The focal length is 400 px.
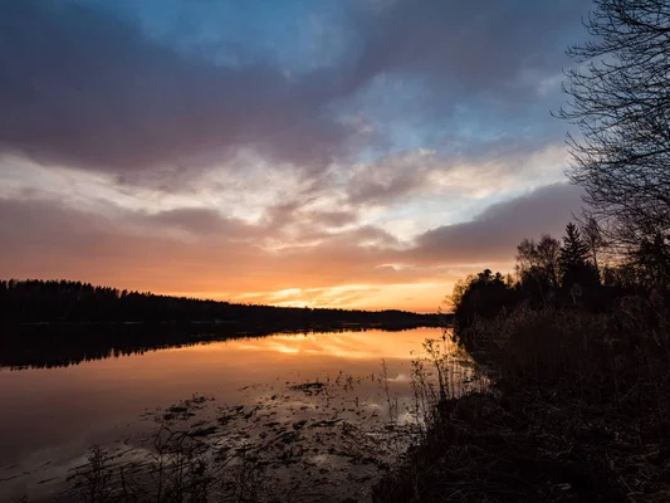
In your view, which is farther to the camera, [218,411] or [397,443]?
[218,411]

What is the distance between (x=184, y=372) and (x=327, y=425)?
52.7ft

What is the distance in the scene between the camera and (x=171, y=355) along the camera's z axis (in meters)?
36.7

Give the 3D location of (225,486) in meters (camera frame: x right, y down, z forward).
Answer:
(-2.17, 4.67, 8.03)

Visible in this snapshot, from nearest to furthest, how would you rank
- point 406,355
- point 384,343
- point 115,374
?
1. point 115,374
2. point 406,355
3. point 384,343

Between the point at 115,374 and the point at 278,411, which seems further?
the point at 115,374

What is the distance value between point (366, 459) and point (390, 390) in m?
9.28

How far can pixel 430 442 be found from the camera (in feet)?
27.8

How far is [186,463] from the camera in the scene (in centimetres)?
889

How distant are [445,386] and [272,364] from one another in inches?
793

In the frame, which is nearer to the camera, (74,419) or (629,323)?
(629,323)

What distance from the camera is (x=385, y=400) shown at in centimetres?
1639

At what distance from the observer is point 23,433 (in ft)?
43.0

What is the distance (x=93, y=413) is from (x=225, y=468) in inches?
372

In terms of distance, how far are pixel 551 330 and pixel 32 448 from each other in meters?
16.9

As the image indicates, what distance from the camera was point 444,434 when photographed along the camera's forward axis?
8.74m

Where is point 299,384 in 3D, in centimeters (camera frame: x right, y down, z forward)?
(-185, 701, 2127)

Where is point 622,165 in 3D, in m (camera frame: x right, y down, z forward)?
(5.52, -1.65, 7.59)

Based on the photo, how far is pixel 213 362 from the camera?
30887mm

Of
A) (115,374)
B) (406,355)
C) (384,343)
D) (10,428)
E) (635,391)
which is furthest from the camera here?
(384,343)

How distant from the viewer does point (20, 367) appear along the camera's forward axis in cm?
2898

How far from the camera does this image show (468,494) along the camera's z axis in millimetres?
5343

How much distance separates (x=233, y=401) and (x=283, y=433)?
5.66 metres
